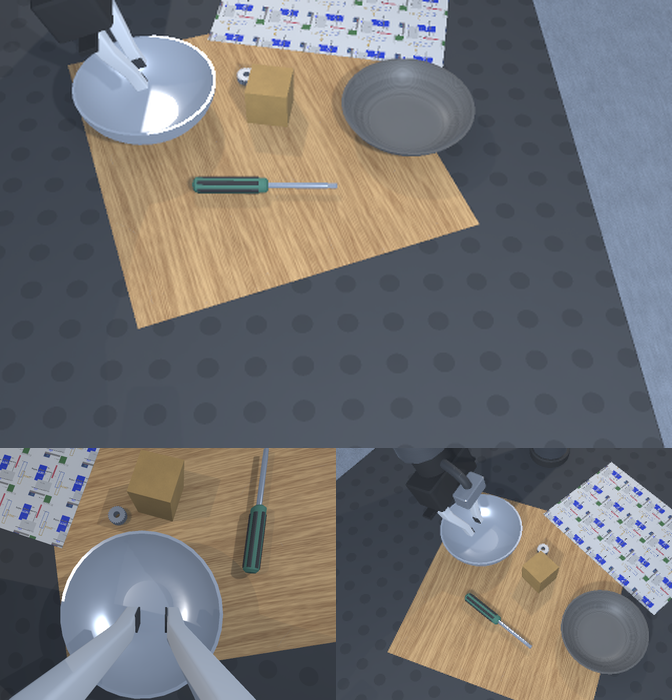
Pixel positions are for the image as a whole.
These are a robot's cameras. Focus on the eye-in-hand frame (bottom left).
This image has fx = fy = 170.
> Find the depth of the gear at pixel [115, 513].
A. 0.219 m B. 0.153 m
A.
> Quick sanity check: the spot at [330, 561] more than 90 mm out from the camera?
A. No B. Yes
B.
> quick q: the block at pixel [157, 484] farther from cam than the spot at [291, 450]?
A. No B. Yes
A.
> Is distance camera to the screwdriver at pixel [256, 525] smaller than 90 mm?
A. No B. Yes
A.
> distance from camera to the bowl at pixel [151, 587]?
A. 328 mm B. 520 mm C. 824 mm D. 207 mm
D.
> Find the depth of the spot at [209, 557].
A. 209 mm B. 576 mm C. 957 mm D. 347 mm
A.
